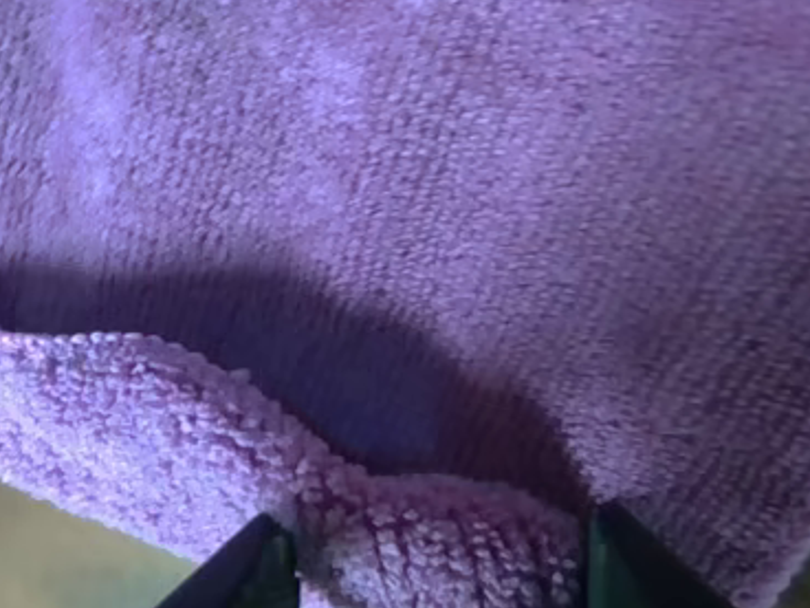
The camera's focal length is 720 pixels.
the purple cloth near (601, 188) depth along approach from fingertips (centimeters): 1.3
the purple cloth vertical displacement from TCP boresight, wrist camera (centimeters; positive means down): -4.8
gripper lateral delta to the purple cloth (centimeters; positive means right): 2.1
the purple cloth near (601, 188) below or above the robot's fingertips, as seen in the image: above
